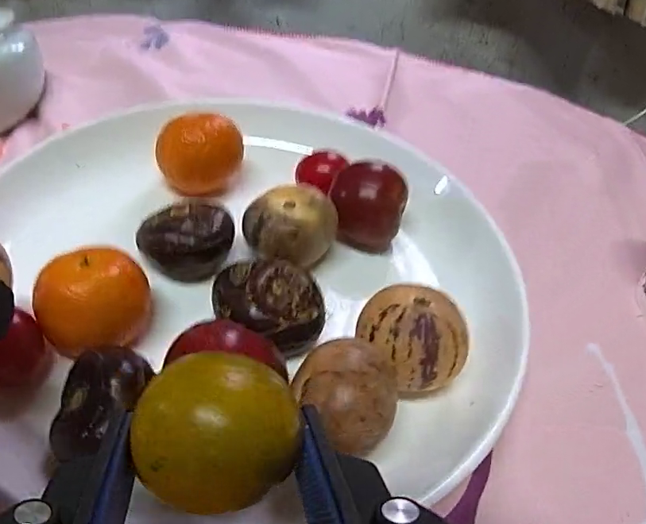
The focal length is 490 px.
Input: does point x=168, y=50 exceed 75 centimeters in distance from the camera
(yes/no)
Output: No.
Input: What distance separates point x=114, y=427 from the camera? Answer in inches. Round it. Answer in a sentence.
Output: The z-distance from the camera to point x=114, y=427 is 4 inches.
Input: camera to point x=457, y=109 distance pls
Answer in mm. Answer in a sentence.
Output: The estimated depth of point x=457, y=109 from the camera is 374 millimeters.
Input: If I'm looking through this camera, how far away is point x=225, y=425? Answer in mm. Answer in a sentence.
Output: Point x=225, y=425 is at a depth of 90 millimeters.
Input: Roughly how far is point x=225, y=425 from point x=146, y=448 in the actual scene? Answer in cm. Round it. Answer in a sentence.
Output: A straight line from point x=225, y=425 to point x=146, y=448 would be 2 centimeters long.
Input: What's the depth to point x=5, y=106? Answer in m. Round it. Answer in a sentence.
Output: Point x=5, y=106 is at a depth of 0.28 meters.
